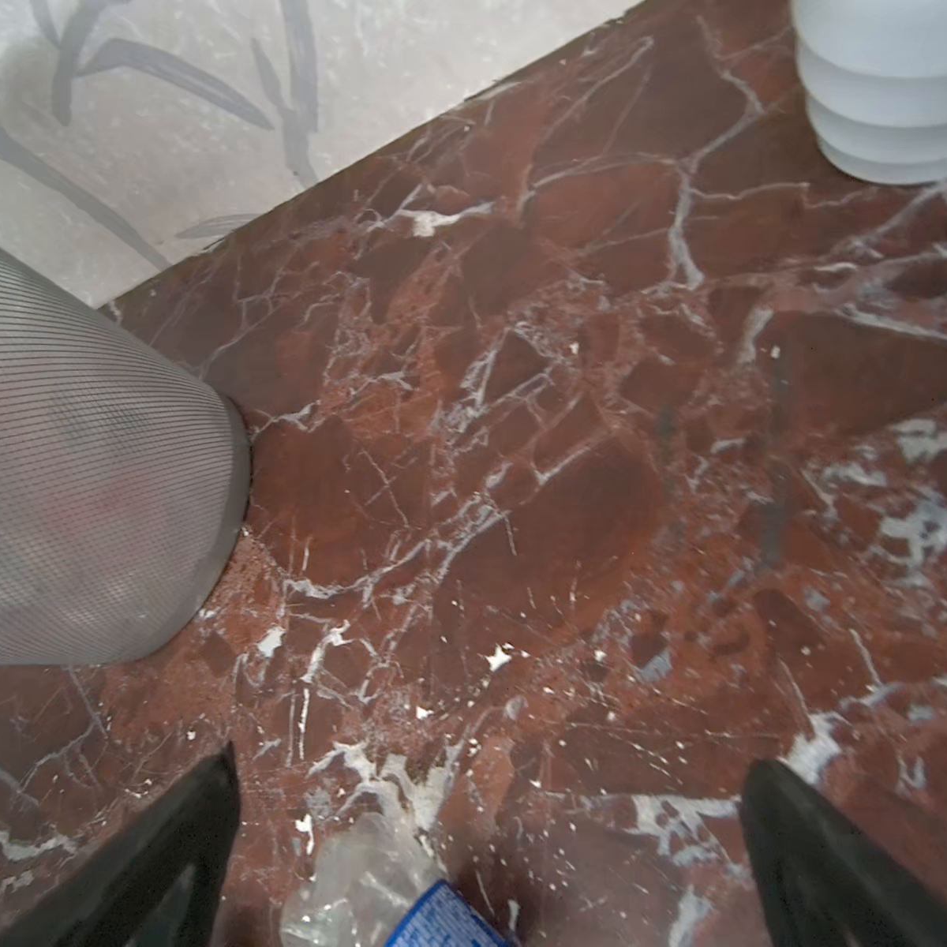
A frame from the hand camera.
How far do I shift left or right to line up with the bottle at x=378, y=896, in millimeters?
39 mm to the left.

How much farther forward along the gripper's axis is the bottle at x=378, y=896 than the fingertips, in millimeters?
Roughly 57 mm.

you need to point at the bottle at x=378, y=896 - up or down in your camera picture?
Move the hand down.

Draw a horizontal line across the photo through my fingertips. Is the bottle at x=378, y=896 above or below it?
The bottle at x=378, y=896 appears below the fingertips in the photo.

